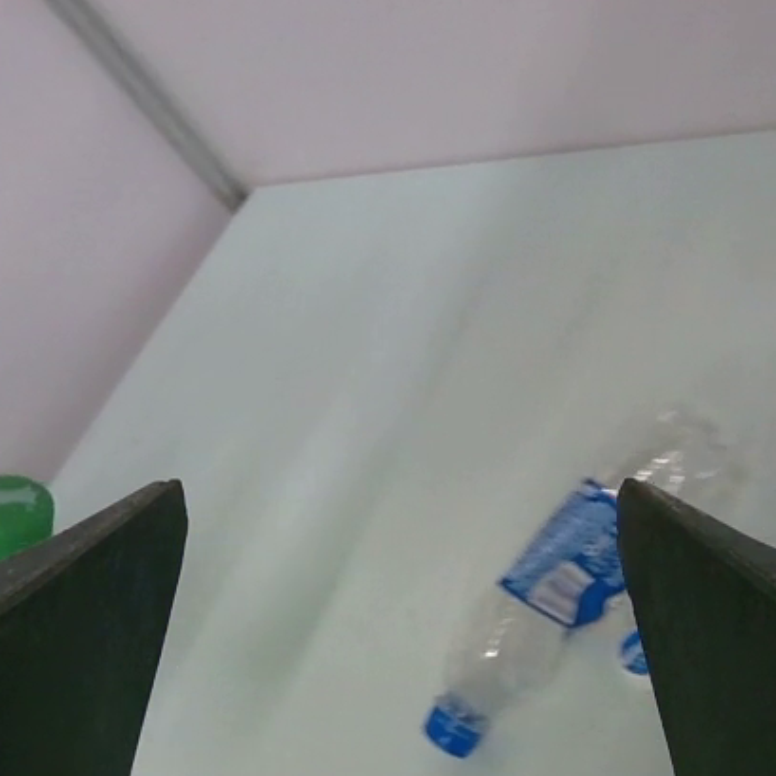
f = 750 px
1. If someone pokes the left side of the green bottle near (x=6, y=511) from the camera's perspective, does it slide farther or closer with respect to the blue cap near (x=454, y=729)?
Closer
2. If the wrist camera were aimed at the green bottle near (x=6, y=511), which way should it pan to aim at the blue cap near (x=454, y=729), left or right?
Right
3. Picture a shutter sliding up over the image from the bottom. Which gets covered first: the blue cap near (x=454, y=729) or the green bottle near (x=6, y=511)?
The blue cap
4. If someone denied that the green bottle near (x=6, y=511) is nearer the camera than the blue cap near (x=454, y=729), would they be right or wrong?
Wrong
